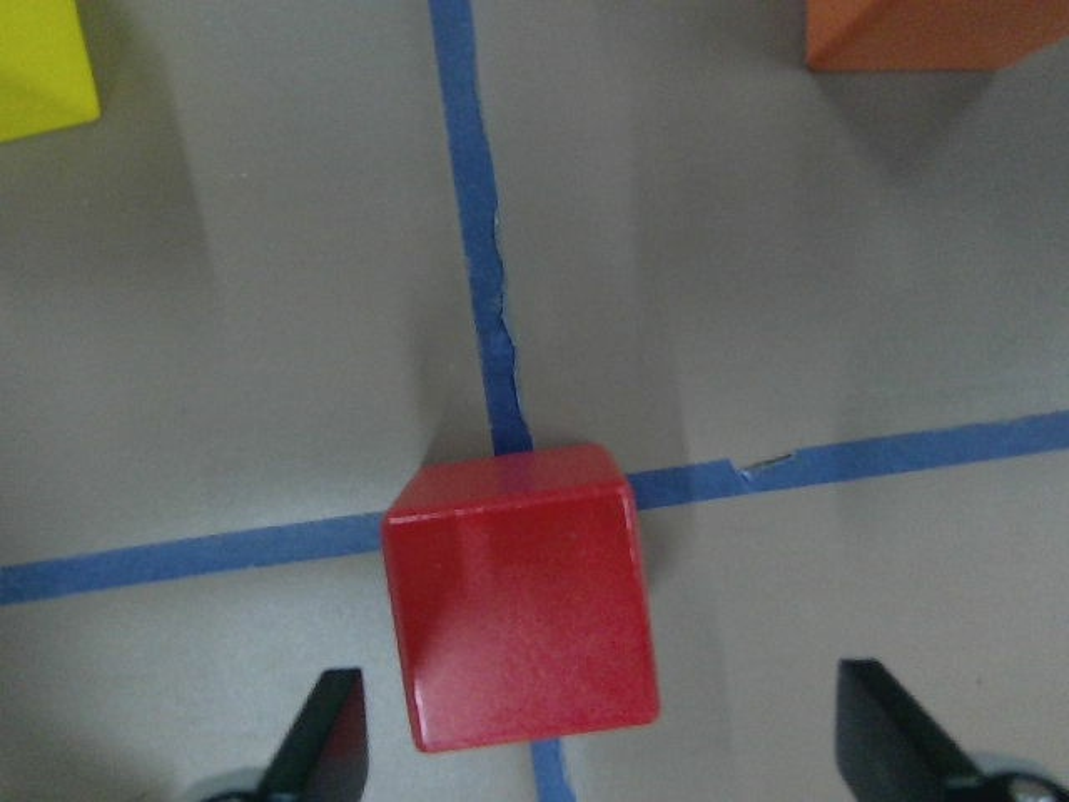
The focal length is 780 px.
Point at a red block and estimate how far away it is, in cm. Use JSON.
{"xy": [518, 588], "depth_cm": 15.1}
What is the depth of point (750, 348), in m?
0.194
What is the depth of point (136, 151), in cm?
18.7
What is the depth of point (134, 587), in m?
0.199
